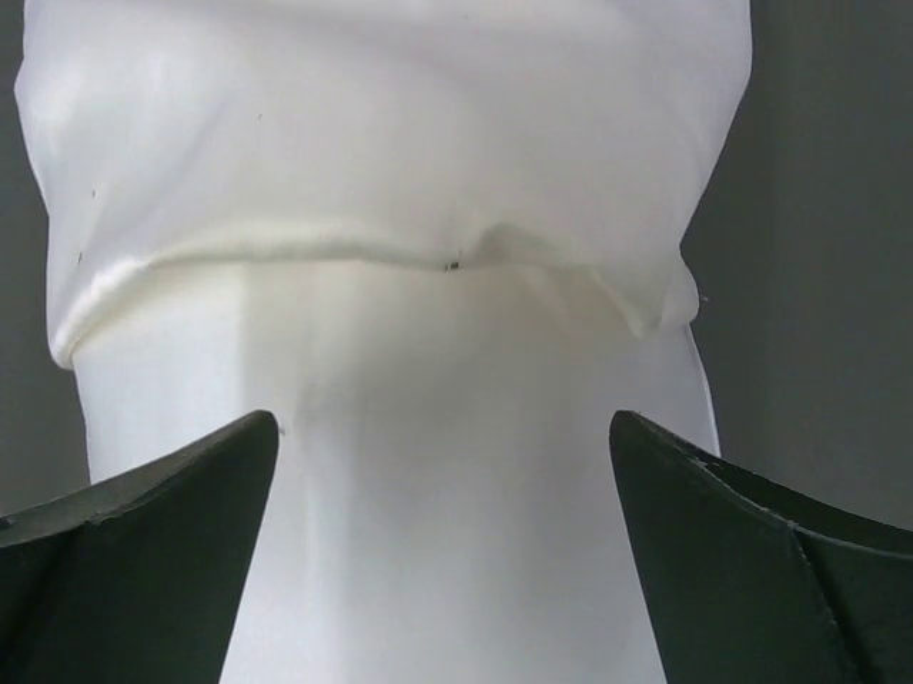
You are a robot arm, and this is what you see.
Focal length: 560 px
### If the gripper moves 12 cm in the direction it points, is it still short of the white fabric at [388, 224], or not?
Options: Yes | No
No

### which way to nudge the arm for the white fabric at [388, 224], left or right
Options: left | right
left

